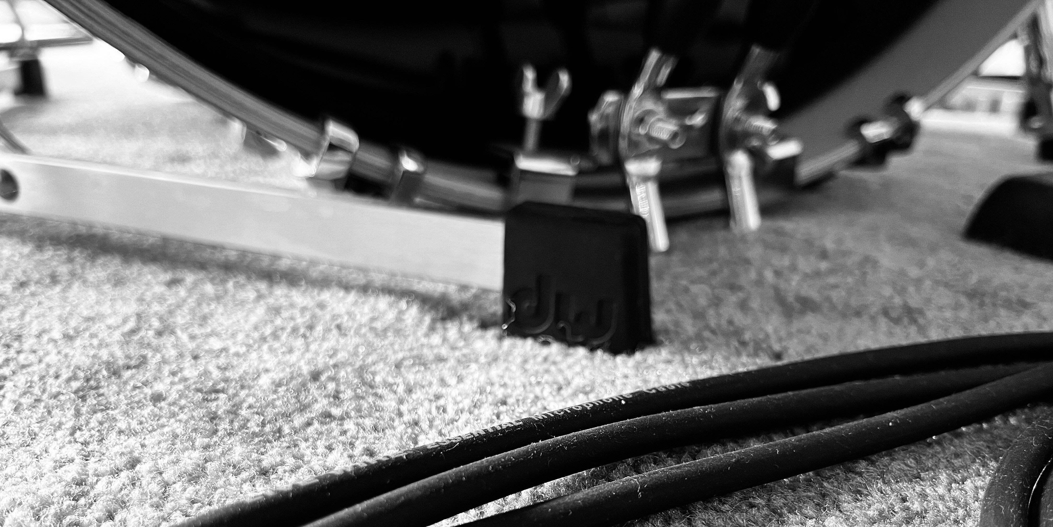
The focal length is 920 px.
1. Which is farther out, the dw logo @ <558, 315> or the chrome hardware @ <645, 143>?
The chrome hardware
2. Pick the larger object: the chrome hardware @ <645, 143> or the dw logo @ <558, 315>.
The chrome hardware
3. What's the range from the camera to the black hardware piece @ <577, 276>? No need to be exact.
9in
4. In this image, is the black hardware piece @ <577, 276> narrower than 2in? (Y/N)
Y
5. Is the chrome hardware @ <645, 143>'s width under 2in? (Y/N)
Y
